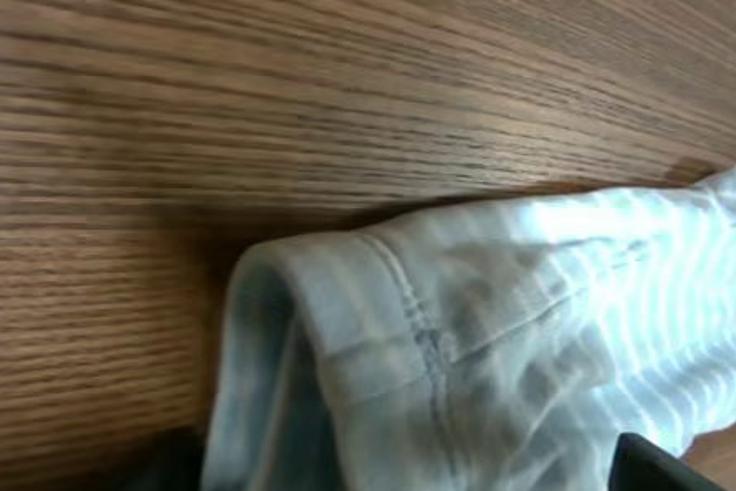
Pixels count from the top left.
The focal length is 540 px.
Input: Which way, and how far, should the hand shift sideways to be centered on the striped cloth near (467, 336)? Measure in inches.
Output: right 0.5 in
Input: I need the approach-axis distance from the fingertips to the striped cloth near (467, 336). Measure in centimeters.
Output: roughly 2.1 cm
